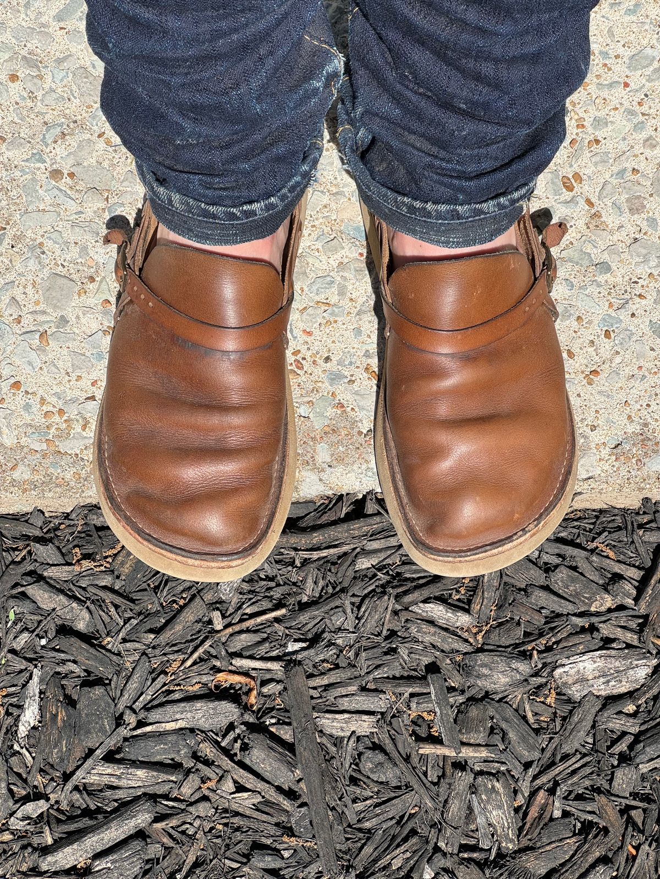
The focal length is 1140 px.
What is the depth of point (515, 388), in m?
0.637
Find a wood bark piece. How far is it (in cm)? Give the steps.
Pixel: (99, 836)
Edge pixels: (39, 868), (154, 806)
Apparent span = √((154 − 39)² + (868 − 806)²) = 131 px
Actual span ≈ 7.3 cm
Depth = focal length × actual span ÷ apparent span = 1140 × 7.3 ÷ 131 = 63.5 cm
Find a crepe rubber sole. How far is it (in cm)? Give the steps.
Pixel: (482, 555)
Edge pixels: (360, 204), (500, 568)
Apparent span = √((500 − 360)² + (568 − 204)²) = 390 px
Actual span ≈ 22.1 cm
Depth = focal length × actual span ÷ apparent span = 1140 × 22.1 ÷ 390 = 64.6 cm
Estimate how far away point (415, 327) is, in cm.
62.2
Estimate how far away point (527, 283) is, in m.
0.636
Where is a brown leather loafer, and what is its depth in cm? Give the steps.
Pixel: (197, 406)
Edge pixels: (197, 580), (200, 250)
Apparent span = √((200 − 197)² + (580 − 250)²) = 330 px
Actual span ≈ 18.2 cm
Depth = focal length × actual span ÷ apparent span = 1140 × 18.2 ÷ 330 = 62.9 cm
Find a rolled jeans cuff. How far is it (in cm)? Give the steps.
Pixel: (431, 213)
Edge pixels: (354, 178), (505, 231)
Apparent span = √((505 − 354)² + (231 − 178)²) = 160 px
Actual span ≈ 8.2 cm
Depth = focal length × actual span ÷ apparent span = 1140 × 8.2 ÷ 160 = 58.4 cm
